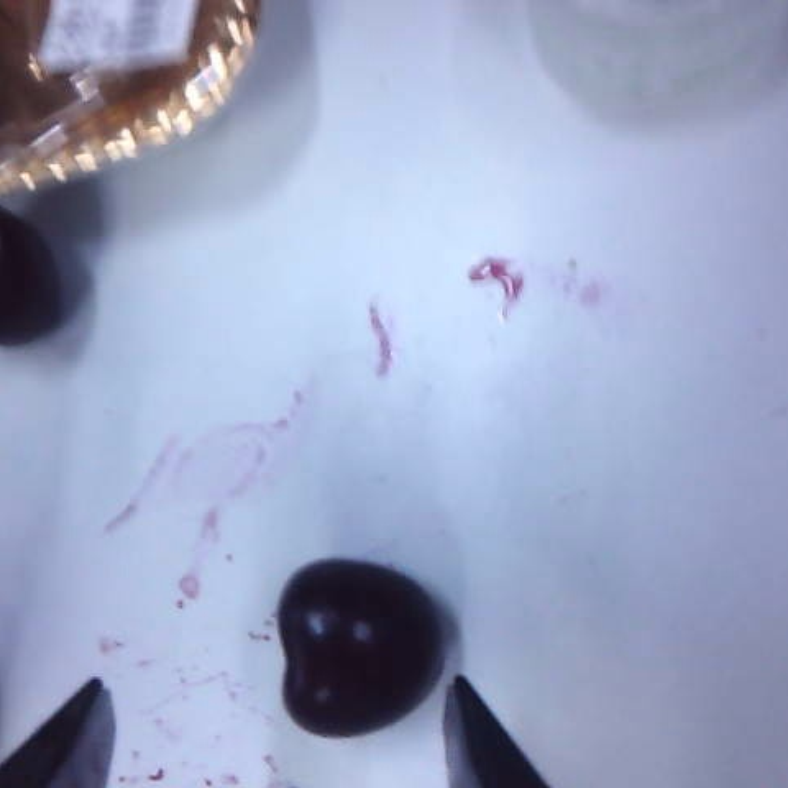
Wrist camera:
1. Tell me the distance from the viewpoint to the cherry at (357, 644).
11.7cm
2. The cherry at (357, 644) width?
2.7cm
